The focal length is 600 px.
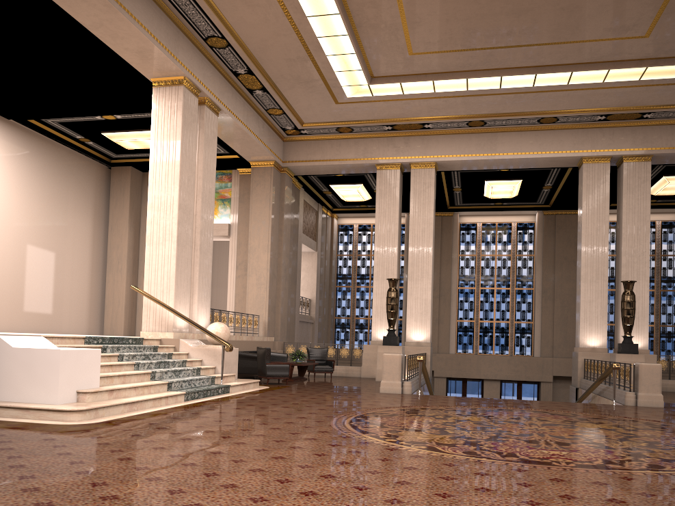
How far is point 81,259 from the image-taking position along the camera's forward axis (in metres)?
18.3

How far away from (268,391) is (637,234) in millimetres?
11145

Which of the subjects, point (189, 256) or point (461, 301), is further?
point (461, 301)

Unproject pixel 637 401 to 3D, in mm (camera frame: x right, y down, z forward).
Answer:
(5632, 2781, 11086)

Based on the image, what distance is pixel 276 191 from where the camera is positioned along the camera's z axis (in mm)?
18662

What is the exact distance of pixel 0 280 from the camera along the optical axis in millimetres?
15090

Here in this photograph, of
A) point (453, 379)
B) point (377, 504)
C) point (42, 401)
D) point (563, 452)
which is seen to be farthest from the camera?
point (453, 379)

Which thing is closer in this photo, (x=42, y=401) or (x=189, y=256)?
(x=42, y=401)

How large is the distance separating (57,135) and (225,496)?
15.8 metres

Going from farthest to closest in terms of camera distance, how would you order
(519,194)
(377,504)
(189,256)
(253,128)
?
(519,194) → (253,128) → (189,256) → (377,504)

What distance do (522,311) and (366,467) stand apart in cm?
2043

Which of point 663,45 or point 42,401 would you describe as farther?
point 663,45

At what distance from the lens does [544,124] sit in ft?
56.6

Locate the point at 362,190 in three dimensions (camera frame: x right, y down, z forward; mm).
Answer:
(895, -2184, 21700)

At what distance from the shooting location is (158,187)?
1265 centimetres

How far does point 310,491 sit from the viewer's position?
3915 mm

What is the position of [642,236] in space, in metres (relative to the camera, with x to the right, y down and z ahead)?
(8.25, -0.42, 16.49)

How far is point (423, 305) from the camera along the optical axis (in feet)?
57.3

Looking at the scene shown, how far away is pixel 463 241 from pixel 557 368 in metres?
6.24

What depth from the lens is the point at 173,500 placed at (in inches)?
141

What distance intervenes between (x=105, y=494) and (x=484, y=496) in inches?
97.8

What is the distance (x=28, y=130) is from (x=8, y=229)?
2.76m

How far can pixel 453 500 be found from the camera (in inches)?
149
